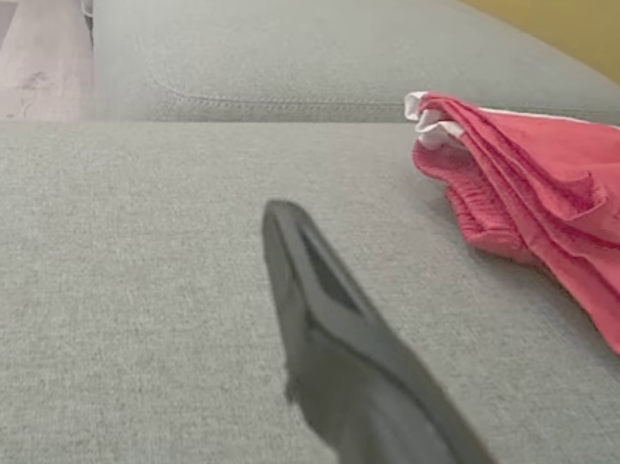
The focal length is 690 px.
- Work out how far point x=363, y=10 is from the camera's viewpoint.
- The camera is separated from point x=363, y=10 by 90.4 cm.
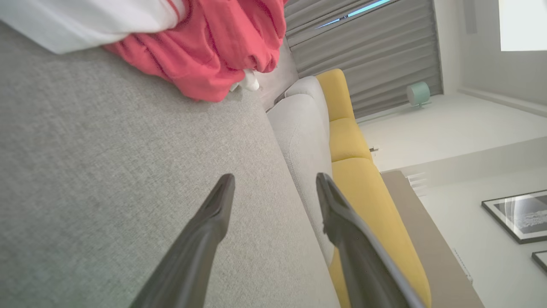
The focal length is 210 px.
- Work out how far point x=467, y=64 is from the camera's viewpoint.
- The camera is separated from point x=467, y=64 by 279.6 cm.
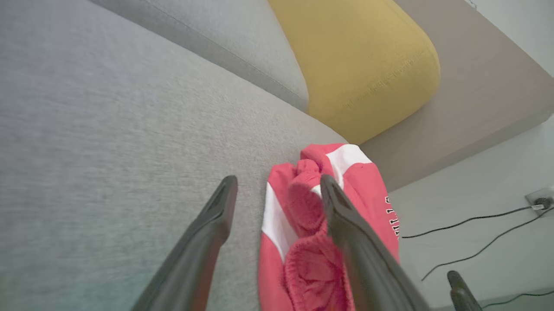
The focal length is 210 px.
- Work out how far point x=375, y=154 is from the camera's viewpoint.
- The camera is separated from point x=375, y=154 by 81.7 cm.
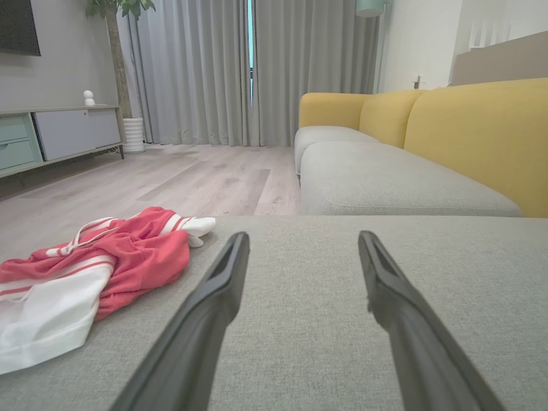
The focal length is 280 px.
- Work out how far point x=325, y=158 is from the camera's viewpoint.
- The camera is separated from point x=325, y=158 by 115.1 cm.
